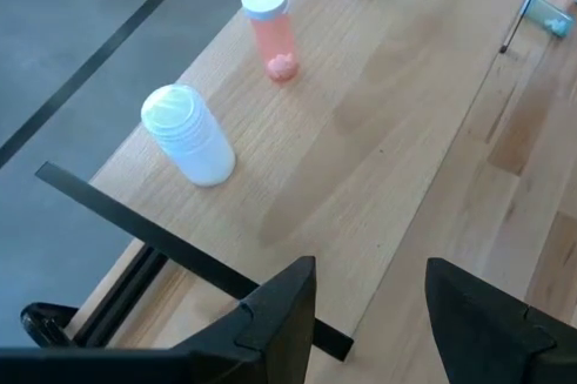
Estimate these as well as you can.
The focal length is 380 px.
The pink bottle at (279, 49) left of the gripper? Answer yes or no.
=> Yes
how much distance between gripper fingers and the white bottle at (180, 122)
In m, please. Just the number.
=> 0.141
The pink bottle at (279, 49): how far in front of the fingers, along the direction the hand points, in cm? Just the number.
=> 17.3
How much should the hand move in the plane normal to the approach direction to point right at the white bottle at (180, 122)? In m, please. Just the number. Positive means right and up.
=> -0.094, 0.031
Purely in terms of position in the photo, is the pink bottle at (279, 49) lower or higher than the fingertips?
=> Higher
